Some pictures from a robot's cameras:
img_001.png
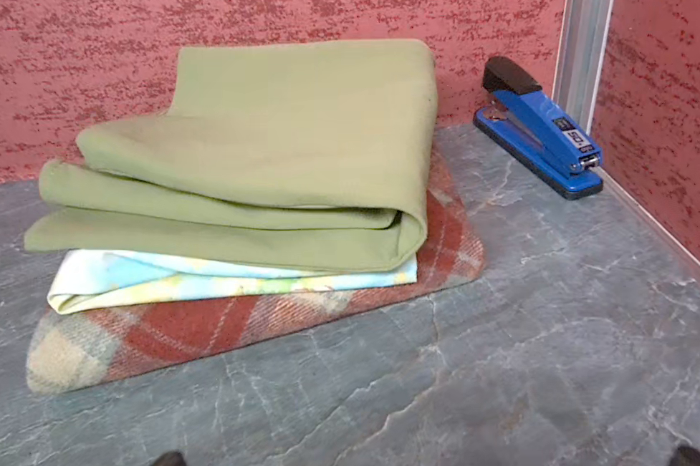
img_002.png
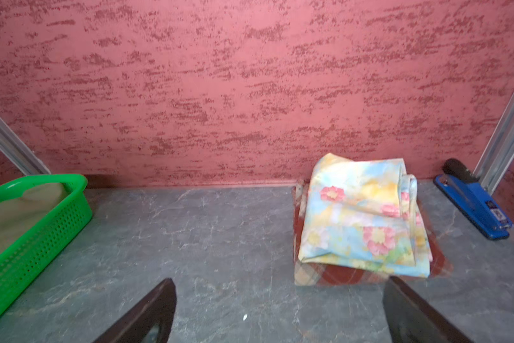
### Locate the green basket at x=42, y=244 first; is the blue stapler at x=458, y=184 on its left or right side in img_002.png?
Right.

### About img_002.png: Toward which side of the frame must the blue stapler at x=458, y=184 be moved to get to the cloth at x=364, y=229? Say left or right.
Left.

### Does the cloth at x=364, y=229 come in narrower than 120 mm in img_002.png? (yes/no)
No.

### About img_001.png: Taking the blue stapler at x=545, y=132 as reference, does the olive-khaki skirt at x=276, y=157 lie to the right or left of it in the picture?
Left.

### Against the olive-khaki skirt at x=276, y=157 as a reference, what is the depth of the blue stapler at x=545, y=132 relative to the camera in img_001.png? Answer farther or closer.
Farther.

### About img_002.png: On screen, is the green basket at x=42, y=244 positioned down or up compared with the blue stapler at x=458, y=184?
Down.

